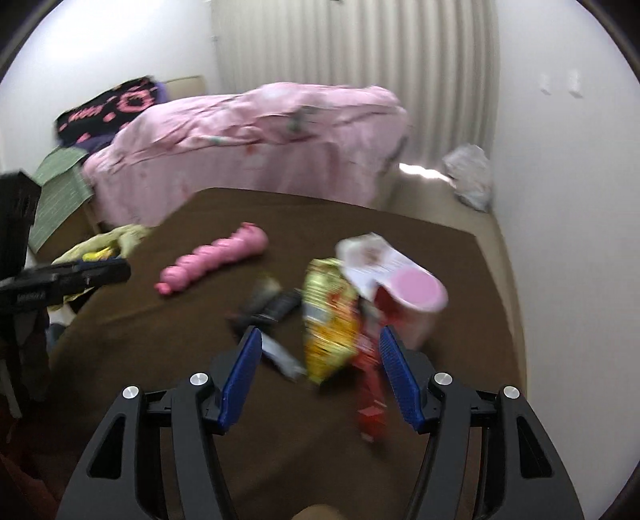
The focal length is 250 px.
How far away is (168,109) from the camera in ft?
1.814

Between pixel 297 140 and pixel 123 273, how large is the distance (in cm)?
41.7

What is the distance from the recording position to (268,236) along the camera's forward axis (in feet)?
1.120

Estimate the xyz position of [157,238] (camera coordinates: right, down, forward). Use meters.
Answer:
(-0.260, -0.049, 0.330)

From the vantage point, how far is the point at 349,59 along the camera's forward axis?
1.568 meters

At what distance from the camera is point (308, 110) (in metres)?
0.387

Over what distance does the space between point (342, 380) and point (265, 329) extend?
0.085m

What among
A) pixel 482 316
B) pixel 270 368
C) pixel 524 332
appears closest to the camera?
pixel 270 368

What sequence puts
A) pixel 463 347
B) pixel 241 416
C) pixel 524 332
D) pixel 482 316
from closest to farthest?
pixel 241 416 < pixel 463 347 < pixel 482 316 < pixel 524 332

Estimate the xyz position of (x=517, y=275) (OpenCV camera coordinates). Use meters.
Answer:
(0.887, 0.029, 0.858)

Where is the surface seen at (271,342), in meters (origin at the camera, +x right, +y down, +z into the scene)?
(-0.042, 0.063, 0.203)

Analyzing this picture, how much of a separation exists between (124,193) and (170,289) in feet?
3.565

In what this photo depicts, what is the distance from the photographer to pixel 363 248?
0.900 feet

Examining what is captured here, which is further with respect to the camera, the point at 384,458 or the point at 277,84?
the point at 277,84

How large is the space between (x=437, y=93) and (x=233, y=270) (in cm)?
212.6

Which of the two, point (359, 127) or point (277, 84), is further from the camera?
point (359, 127)

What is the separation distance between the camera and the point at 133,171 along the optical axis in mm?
749

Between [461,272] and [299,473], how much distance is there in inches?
12.18

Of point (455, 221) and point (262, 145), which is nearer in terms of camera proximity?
point (262, 145)

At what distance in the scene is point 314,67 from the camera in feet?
5.636

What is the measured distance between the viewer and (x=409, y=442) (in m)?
0.149

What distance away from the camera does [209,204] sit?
416 millimetres

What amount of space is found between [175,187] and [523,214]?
57.54 inches
